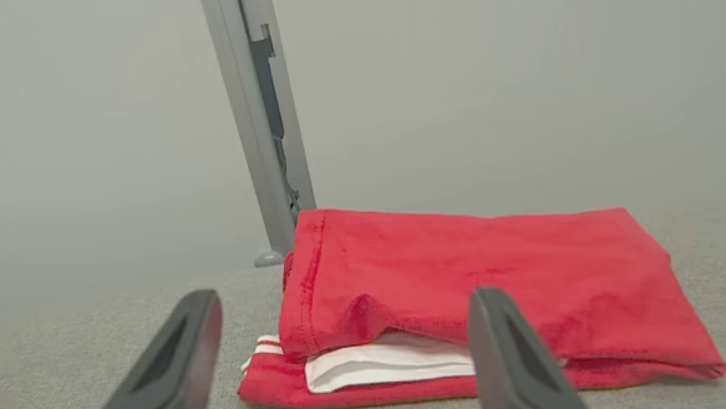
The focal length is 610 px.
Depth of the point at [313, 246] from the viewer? 35.0 cm
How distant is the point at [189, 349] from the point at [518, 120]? 65.4 cm
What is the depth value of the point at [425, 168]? 72.0 cm
